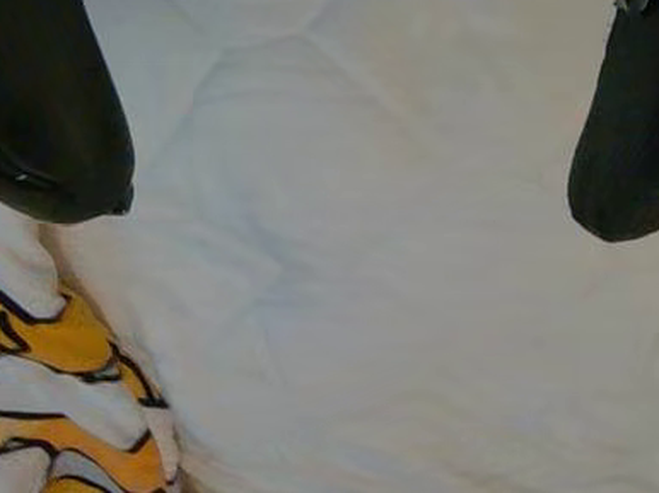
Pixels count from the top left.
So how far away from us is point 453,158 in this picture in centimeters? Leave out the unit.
32.7
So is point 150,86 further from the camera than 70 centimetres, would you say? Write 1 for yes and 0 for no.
0
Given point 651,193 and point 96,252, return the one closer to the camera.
point 651,193
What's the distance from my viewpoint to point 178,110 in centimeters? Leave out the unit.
31.8
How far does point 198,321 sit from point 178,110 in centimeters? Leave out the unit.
13.5
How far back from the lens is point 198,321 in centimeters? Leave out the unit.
40.4
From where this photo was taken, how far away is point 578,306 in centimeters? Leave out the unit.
39.6
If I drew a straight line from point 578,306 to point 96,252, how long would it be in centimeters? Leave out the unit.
26.7
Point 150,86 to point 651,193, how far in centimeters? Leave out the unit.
26.8
